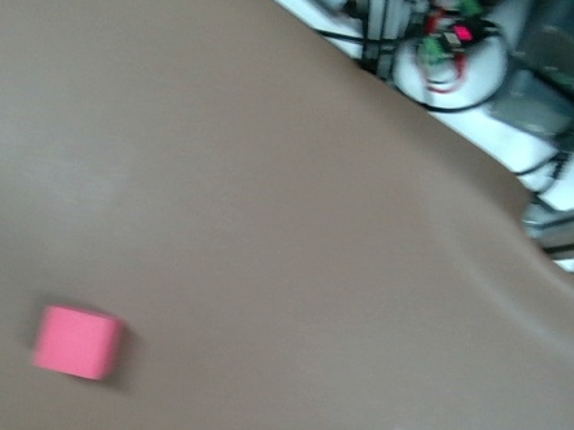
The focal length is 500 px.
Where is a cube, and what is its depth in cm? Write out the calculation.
Pixel: (78, 342)
Edges: (71, 376), (87, 309)
Apparent size = sqrt((87 - 71)^2 + (376 - 309)^2) = 69 px
True size: about 6.4 cm
Distance = focal length * true size / apparent size = 500 * 6.4 / 69 = 46.4 cm
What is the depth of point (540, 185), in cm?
55.4
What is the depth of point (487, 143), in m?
0.554
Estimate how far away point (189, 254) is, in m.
0.541
